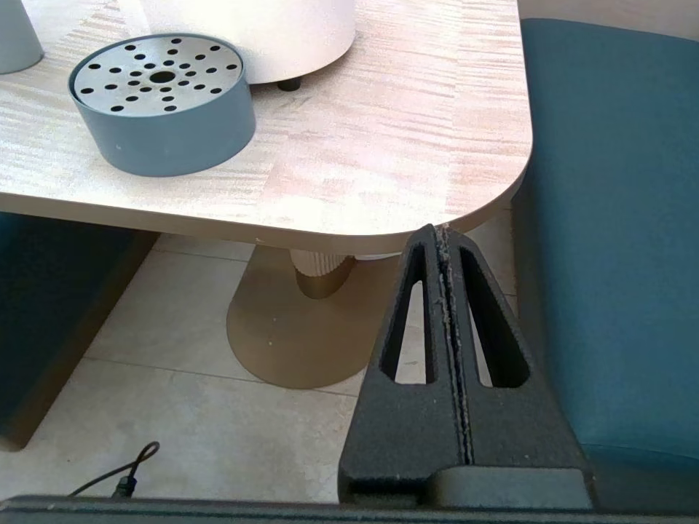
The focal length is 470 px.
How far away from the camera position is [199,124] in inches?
13.23

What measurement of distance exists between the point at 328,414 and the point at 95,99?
758 mm

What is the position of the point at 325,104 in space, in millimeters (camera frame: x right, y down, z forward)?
(-21, -139, 419)

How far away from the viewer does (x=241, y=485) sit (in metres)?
0.879

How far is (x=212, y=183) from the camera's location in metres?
0.354

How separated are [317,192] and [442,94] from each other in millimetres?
170

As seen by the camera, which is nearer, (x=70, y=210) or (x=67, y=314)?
(x=70, y=210)

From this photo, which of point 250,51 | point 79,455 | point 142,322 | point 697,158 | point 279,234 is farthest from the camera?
point 142,322

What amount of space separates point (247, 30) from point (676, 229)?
0.660 metres

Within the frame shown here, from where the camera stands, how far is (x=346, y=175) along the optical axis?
354 mm

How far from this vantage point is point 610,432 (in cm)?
50.1

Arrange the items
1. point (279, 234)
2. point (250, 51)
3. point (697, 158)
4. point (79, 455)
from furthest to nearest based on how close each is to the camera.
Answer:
point (79, 455) > point (697, 158) > point (250, 51) > point (279, 234)

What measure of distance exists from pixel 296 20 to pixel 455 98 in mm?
151

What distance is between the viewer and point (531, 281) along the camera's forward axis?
746 mm

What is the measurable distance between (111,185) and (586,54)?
1073 millimetres

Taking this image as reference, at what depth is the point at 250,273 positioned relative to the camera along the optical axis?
3.931 feet

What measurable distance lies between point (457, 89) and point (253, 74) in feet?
0.599

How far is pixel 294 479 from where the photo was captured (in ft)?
2.886

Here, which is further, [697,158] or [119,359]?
[119,359]

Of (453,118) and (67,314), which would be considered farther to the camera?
(67,314)

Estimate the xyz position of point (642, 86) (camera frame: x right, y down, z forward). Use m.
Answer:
(0.619, -0.372, 0.934)

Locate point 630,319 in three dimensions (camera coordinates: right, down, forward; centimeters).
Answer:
(36.3, 7.5, 57.4)

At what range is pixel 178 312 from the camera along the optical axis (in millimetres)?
1134
